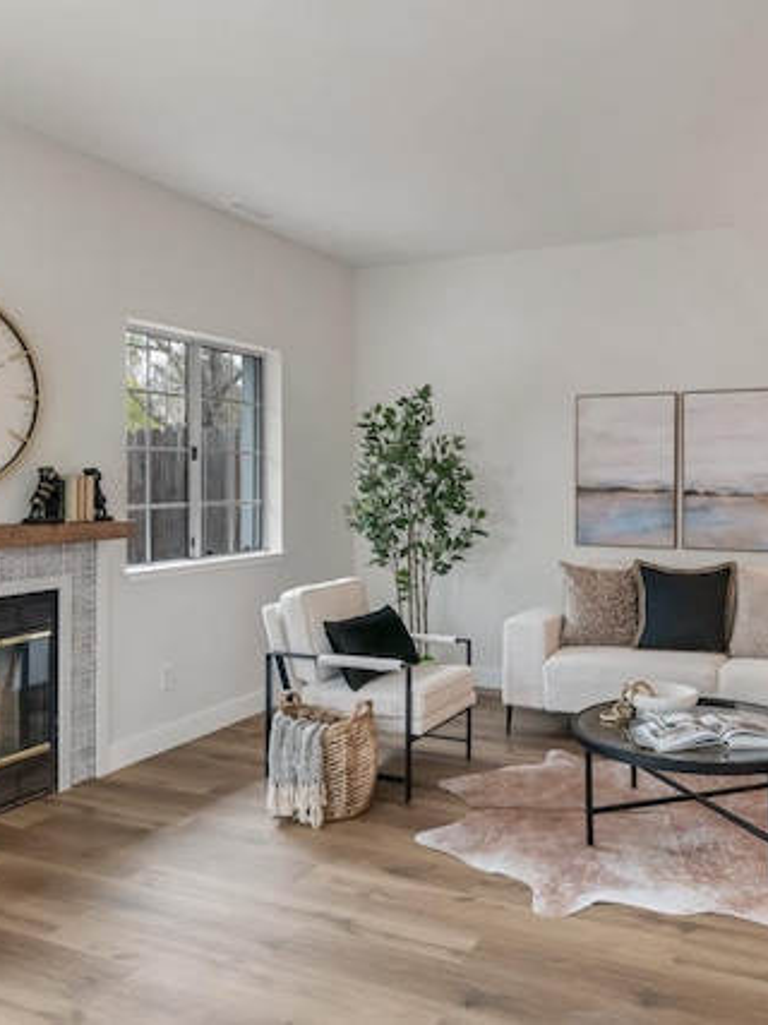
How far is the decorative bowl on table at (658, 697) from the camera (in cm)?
340.1
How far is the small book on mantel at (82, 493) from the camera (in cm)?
375.0
